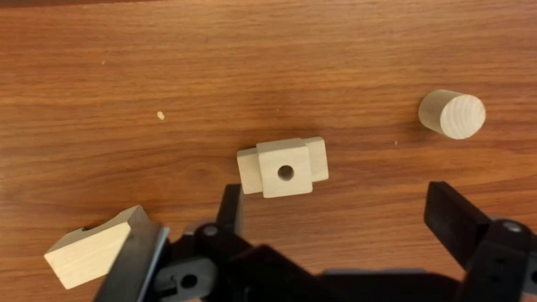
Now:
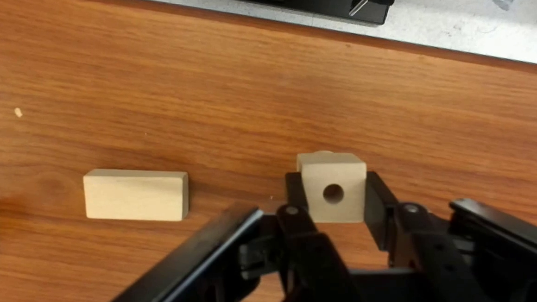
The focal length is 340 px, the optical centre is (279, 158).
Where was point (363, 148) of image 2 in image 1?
[471, 80]
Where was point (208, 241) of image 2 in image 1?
on the gripper
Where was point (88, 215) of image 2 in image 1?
[244, 192]
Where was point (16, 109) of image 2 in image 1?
[158, 112]
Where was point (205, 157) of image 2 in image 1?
[333, 120]
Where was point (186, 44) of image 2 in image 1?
[304, 19]
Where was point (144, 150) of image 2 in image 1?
[278, 125]
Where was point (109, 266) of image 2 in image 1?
[260, 236]
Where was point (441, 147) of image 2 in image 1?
out of view
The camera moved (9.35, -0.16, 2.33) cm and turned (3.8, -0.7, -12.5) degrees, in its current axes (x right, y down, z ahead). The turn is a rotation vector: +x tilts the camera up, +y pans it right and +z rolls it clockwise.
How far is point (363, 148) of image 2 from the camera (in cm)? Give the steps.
Same point in image 1: (471, 80)
Lens distortion: small
Corrected for the turn = (471, 80) rotated by (-3.8, 0.7, 12.5) degrees = (485, 146)
Disparity in x = 485 − 363 = 122 px
Pixels from centre = 485 − 279 = 206 px
Depth = (focal length × move right − pixels from centre × move ahead) ÷ disparity = (340 × 9.35 − 206 × 2.33) ÷ 122 = (3179 − 479.98) ÷ 122 = 2699.02 ÷ 122 = 22.1 cm
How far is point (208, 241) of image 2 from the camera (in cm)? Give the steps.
Same point in image 1: it moves with the camera, so can't triangulate
Estimated depth ≈ 10.6 cm
